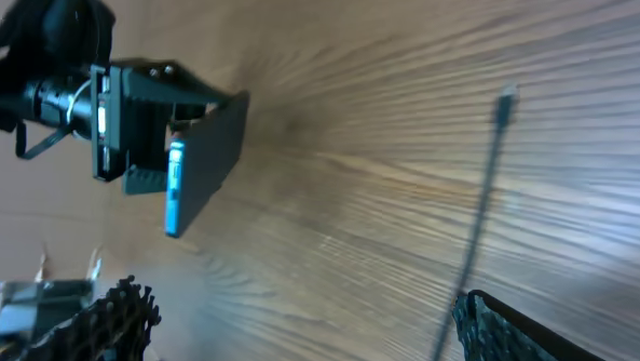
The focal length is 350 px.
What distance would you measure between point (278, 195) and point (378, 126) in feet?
0.484

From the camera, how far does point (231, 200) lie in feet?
1.566

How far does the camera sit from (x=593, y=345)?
0.680 feet

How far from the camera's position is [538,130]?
0.793 ft

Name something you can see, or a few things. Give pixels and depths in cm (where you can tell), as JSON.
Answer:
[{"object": "phone", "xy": [200, 169], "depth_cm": 24.3}, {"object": "cable", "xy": [477, 228]}]

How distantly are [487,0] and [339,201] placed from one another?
0.211 meters

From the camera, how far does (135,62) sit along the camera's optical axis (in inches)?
10.30

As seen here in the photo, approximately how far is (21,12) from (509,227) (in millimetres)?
421

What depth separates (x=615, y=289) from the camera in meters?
0.204

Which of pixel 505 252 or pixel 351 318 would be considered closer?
pixel 505 252

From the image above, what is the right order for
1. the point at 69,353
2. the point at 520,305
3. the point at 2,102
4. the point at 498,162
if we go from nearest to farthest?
the point at 69,353 → the point at 520,305 → the point at 498,162 → the point at 2,102

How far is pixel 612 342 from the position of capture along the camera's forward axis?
0.202 meters

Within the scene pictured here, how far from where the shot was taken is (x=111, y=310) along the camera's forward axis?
2.97 inches

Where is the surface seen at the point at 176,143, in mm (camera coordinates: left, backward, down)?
(87, -209, -23)

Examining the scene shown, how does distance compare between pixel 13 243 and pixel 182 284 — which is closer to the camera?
pixel 182 284

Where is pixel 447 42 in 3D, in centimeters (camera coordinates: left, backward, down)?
(-10.7, -29.6, -11.6)

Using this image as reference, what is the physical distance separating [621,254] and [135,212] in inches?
29.48

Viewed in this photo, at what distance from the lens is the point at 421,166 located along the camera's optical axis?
0.295 metres
